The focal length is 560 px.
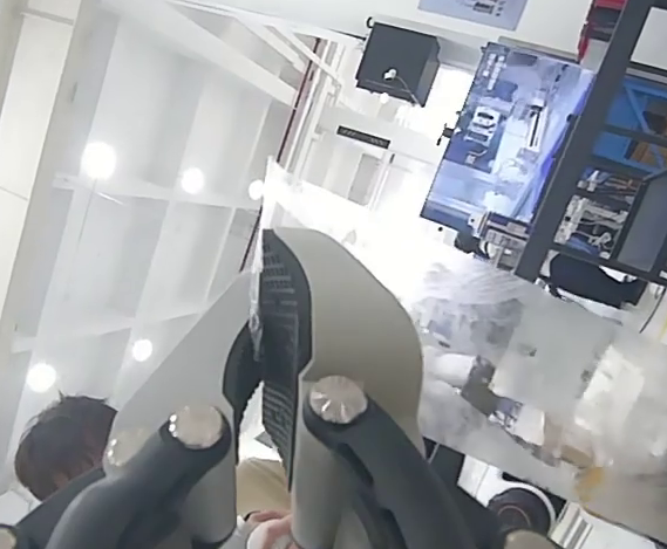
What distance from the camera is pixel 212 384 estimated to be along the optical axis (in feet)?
0.308

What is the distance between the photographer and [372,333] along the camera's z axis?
0.330ft

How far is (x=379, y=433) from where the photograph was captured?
83 millimetres

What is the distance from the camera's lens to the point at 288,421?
108 mm

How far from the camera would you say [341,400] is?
0.086 meters

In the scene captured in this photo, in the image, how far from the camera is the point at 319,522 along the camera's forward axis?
89 millimetres

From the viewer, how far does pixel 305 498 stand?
0.294 ft

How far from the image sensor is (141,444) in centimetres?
8.2

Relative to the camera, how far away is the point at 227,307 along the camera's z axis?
0.111 meters
